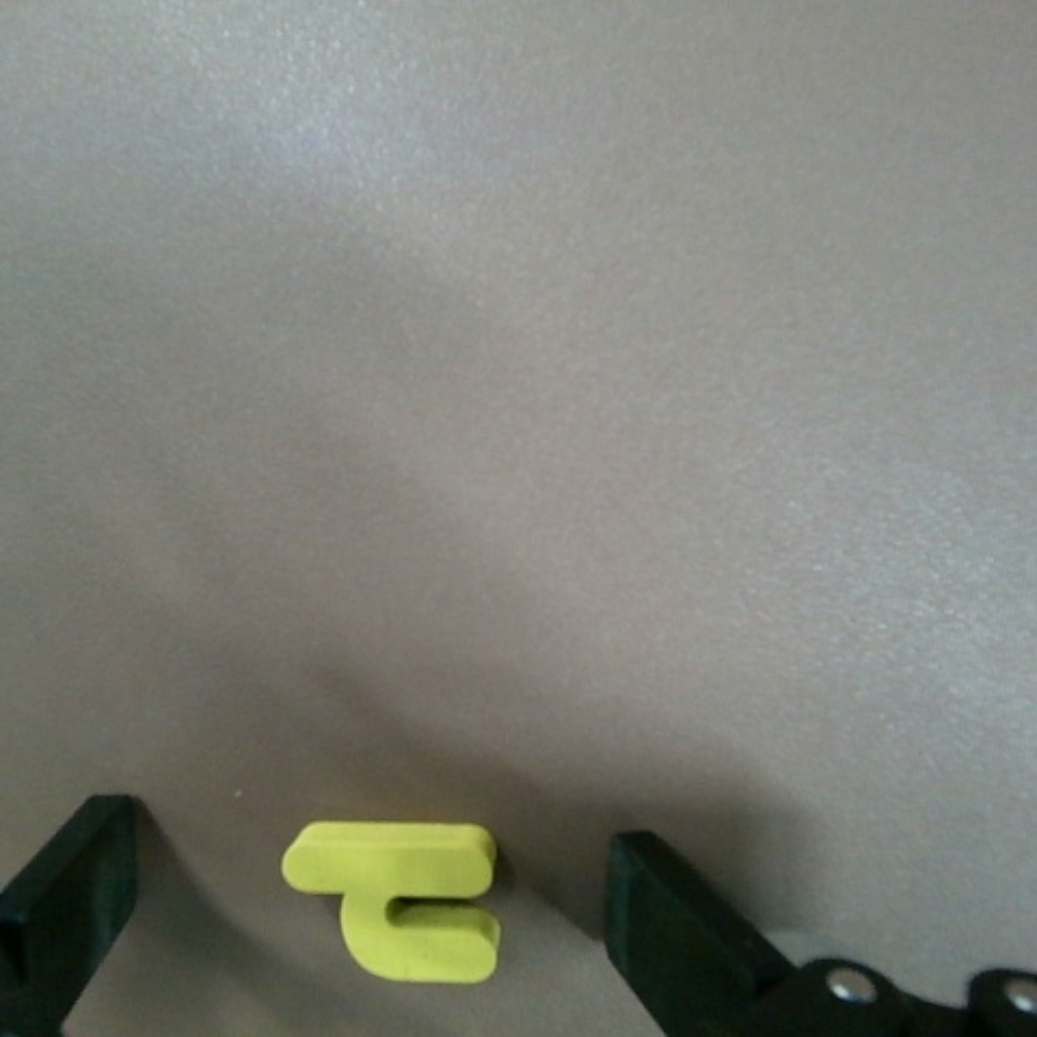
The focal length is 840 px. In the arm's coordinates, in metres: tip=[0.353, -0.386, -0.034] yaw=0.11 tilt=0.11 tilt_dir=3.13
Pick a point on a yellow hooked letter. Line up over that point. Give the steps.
Yellow hooked letter: at (396, 899)
Going straight down, the gripper lands at: (382, 844)
Offset right in the image ≈ 0.008 m
Offset up in the image ≈ 0.005 m (as if seen from straight overhead; perspective puts the point's pixel below the landing spot)
Image right, in the arm's axes = (cos(yaw), sin(yaw)) = (cos(0.11), sin(0.11)) = (0.994, 0.110)
Image up, in the arm's axes = (-sin(yaw), cos(yaw)) = (-0.110, 0.994)
Move = offset right × image right + offset up × image up = 0.008 × (0.994, 0.110) + 0.005 × (-0.110, 0.994) = (0.007, 0.006) m
Goal = tip + move = (0.353, -0.386) + (0.007, 0.006) = (0.360, -0.380) m
Length of the move = √(0.007² + 0.006²) = 0.009 m
Lined up before moving (within 0.02 m)? 0.009 < 0.02, so yes
